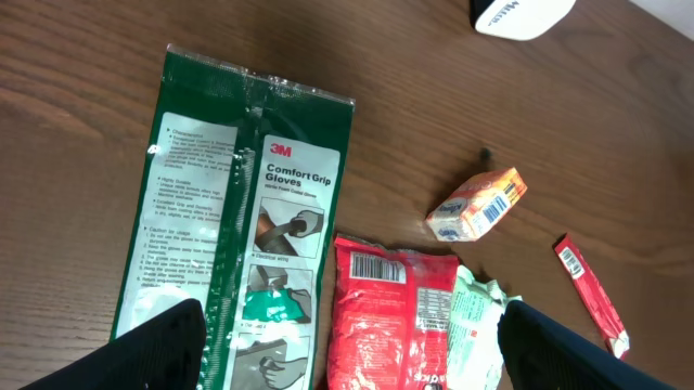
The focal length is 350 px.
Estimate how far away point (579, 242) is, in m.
0.392
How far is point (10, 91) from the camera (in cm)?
21.7
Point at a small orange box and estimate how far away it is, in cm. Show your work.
Position in the image: (483, 199)
Edge pixels: (439, 239), (515, 170)
Size in pixels = sqrt((515 - 439)^2 + (239 - 170)^2) = 103 px
True size: about 8.6 cm
Depth = focal length * true size / size in pixels = 350 * 8.6 / 103 = 29.2 cm
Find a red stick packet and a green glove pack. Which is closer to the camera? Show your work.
Red stick packet: pixel (596, 301), depth: about 37.8 cm
Green glove pack: pixel (249, 139), depth: about 25.5 cm
Depths: 25.5 < 37.8
Closer: green glove pack
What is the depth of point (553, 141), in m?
0.390
